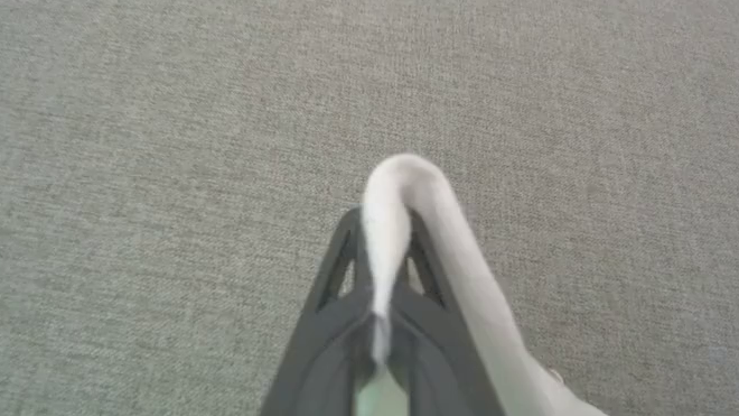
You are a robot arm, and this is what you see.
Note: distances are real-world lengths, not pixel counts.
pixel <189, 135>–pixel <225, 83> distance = 2.3 centimeters.
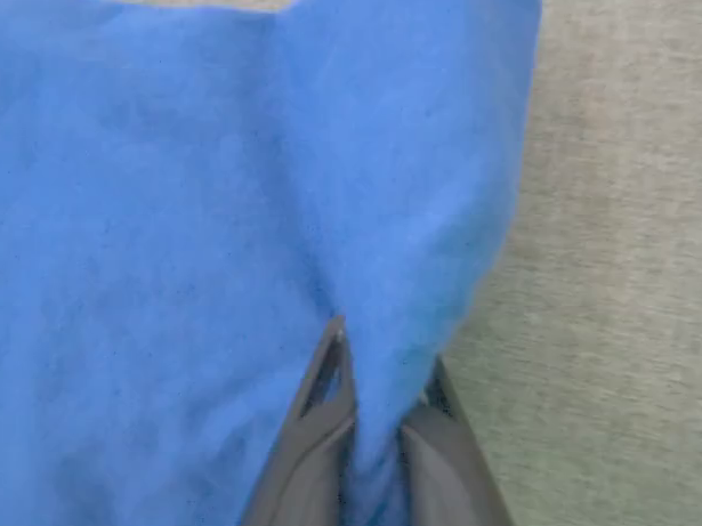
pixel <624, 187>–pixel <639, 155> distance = 0.9 centimeters.
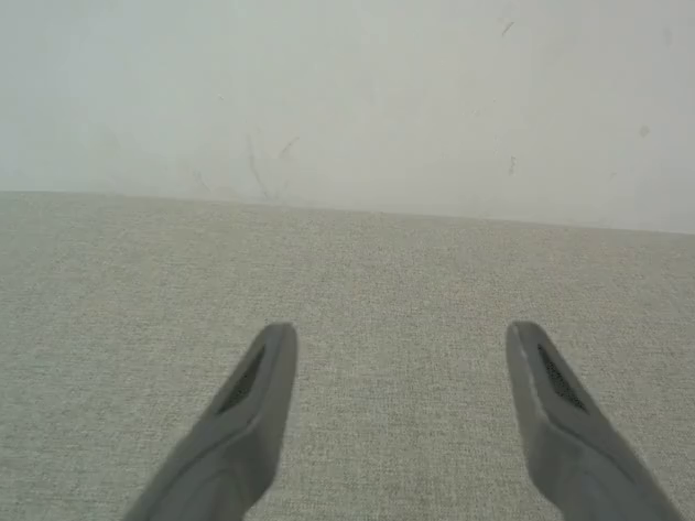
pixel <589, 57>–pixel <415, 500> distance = 44.8 centimeters.
